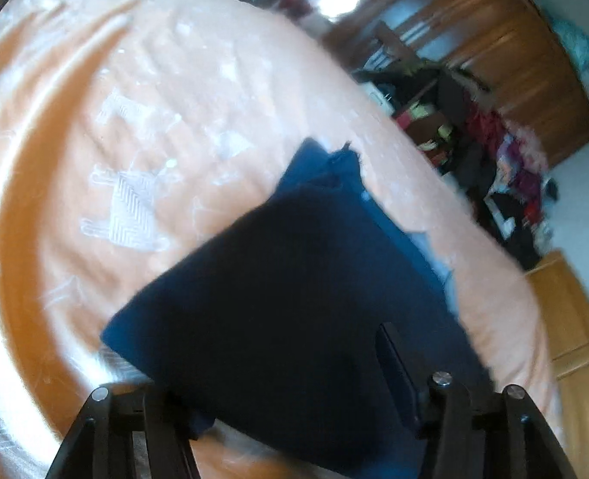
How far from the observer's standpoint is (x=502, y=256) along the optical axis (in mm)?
1089

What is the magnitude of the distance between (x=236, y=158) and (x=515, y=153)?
2.053 m

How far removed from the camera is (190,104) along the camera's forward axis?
0.180 m

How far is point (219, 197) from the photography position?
16.3 cm

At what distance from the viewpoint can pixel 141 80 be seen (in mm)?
150

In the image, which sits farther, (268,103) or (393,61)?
(393,61)

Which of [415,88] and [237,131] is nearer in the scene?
[237,131]

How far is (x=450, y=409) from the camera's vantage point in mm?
56

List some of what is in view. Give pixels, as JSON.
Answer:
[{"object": "garment", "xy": [271, 299]}]

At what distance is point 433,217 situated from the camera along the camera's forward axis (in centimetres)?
63.5

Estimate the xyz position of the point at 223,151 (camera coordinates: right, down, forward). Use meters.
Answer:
(-0.052, -0.064, 0.185)

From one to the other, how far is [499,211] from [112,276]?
1.845 metres

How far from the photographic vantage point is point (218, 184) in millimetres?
168

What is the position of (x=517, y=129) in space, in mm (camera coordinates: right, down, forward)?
(1677, -900, 1387)

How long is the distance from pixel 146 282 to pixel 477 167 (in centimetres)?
177.3

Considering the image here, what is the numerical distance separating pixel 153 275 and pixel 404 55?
2.247 m

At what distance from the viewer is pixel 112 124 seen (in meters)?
0.120

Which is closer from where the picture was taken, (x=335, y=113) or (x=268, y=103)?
(x=268, y=103)
